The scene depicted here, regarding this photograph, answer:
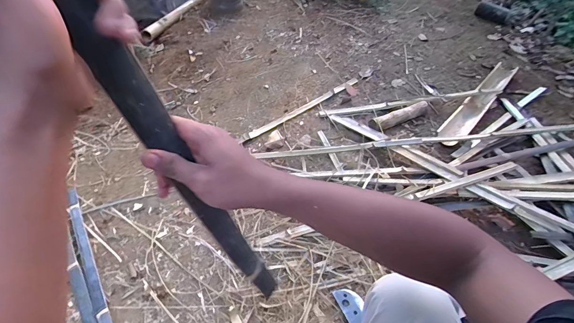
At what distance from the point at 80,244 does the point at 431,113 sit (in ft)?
4.686

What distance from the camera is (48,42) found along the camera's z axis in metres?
0.205

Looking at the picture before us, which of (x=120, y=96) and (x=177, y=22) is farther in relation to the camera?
(x=177, y=22)

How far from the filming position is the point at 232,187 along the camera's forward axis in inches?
12.50

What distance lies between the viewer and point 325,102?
1581 millimetres

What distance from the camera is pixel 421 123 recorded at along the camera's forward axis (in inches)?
57.28

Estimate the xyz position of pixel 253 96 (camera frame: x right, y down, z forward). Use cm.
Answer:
(-16.2, -30.7, 160.0)

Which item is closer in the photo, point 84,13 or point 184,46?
point 84,13

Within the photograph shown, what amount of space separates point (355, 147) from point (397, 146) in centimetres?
15.5

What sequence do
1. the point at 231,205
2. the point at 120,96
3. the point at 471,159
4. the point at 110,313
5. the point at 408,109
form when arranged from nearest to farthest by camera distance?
the point at 120,96 → the point at 231,205 → the point at 110,313 → the point at 471,159 → the point at 408,109

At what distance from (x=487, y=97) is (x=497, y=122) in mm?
144

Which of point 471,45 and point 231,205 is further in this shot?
point 471,45

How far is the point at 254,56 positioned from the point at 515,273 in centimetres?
180.2

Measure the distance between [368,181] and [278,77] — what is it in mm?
836

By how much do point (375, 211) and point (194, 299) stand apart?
726mm

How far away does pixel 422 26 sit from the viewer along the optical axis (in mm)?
2259

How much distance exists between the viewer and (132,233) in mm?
1061

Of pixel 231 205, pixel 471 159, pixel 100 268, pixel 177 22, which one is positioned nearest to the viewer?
pixel 231 205

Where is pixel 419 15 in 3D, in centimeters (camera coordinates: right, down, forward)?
(95.0, -105.1, 241.5)

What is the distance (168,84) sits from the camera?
1.739 metres

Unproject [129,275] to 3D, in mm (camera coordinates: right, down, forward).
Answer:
(-449, 325, 954)

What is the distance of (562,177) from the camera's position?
3.572 feet

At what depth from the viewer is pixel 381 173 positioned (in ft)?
3.880
